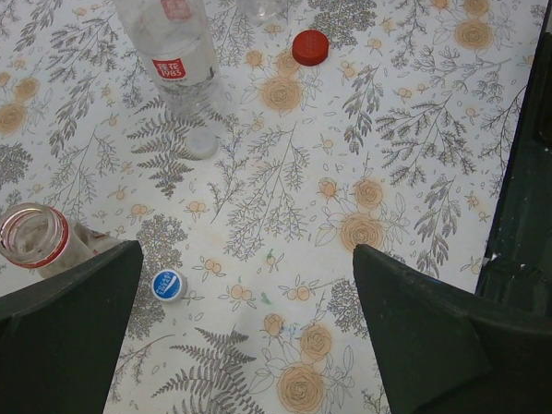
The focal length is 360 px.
Give me the depth of the bottle near (162, 17). In metres, please. about 0.263 m
Going 0.13 m along the direction the fingers point: short of the red cap near (310, 42) still? yes
Sideways, where's the red cap near (310, 42) compared to the fingertips in metres? right 0.066 m
